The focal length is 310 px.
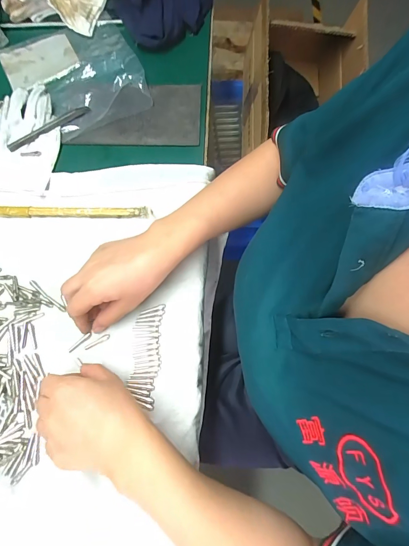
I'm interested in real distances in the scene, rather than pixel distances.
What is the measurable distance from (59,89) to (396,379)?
543 mm

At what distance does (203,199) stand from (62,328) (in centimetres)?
22.1

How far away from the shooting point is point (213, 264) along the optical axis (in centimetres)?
48.1

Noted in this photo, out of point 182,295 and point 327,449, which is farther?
point 182,295

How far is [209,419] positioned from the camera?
16.79 inches

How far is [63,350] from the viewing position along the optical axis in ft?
1.184

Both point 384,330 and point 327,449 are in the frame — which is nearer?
point 384,330

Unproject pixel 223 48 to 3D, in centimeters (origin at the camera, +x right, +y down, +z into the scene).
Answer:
(8.2, -98.2, 130.2)

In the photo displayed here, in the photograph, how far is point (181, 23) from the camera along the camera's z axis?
1.577 ft

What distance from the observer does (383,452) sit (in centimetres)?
18.2

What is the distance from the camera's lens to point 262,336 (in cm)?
26.2

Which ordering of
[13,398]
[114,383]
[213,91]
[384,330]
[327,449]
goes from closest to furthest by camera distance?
[384,330], [327,449], [114,383], [13,398], [213,91]

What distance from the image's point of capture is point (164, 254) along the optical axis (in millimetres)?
325

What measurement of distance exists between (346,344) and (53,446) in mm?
249

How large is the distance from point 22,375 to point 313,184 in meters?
0.352

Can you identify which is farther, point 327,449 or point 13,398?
point 13,398

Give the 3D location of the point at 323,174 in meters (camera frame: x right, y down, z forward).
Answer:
(0.092, -0.076, 0.233)

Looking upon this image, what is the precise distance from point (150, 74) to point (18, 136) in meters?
0.213

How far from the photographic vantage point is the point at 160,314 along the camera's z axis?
0.364m

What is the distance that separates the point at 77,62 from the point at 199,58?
19.1 cm

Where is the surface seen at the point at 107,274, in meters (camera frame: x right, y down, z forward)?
(-0.096, 0.001, 0.310)

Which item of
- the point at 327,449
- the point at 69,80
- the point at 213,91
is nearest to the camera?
the point at 327,449

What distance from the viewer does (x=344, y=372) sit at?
20.2cm
